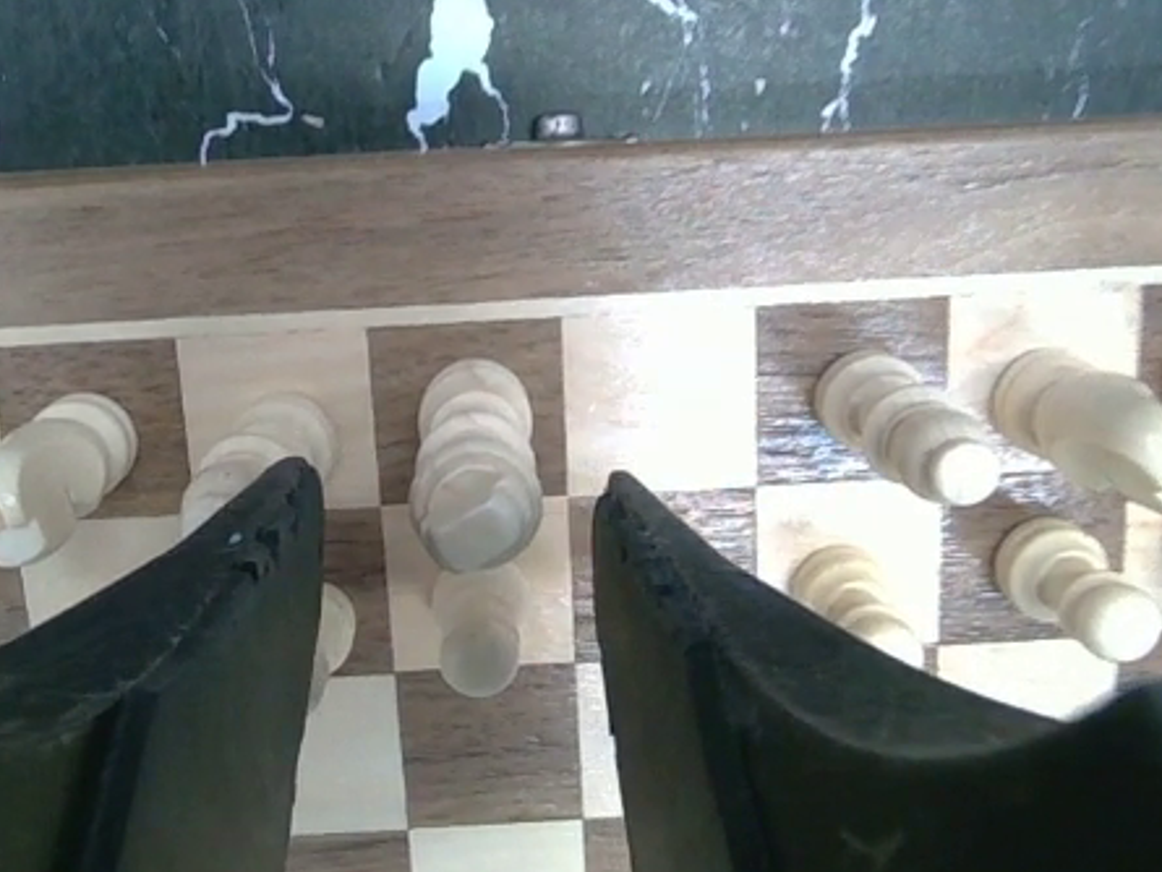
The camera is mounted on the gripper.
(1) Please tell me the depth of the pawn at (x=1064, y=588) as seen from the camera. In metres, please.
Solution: approx. 0.172 m
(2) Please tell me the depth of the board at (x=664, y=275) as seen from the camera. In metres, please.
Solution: approx. 0.176 m
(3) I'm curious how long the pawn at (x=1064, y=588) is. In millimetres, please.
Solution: approx. 27 mm
